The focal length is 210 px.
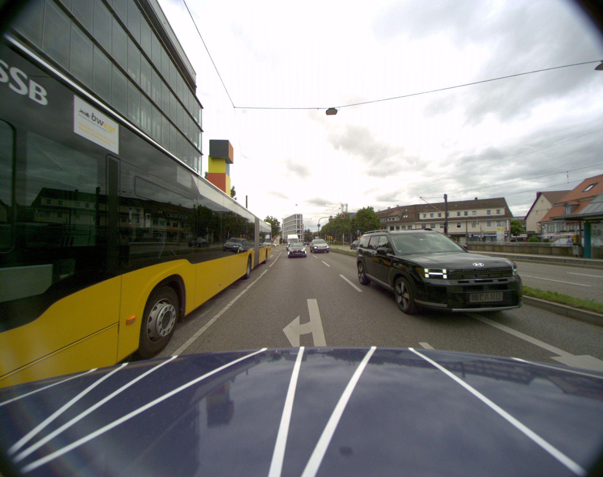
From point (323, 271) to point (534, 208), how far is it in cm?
7318

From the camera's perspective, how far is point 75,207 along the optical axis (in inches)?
70.5

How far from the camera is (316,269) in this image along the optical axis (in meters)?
12.1

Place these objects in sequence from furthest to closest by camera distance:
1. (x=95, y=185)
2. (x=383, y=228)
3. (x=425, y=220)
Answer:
(x=383, y=228)
(x=425, y=220)
(x=95, y=185)

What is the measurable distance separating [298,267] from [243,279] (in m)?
5.37

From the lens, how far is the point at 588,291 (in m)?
6.39

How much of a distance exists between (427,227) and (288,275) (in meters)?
59.4

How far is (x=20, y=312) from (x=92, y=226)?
80 centimetres

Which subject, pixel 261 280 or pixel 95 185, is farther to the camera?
pixel 261 280

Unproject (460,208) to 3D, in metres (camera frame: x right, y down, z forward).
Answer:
(41.20, -8.45, 55.15)

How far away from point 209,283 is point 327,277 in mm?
5952

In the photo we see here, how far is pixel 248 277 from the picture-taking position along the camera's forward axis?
8.88 metres

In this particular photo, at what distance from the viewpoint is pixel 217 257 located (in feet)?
16.8

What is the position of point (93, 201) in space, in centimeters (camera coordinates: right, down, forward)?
(-188, -36, 191)

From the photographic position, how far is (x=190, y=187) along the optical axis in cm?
365

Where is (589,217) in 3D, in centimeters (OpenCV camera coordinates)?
(1893, -153, 1399)

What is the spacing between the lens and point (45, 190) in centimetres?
161

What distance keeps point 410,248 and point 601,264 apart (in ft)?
54.8

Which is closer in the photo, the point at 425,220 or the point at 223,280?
the point at 223,280

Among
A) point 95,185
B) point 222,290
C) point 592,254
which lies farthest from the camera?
point 592,254

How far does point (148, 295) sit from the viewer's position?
263 cm

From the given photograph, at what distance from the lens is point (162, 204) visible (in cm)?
416
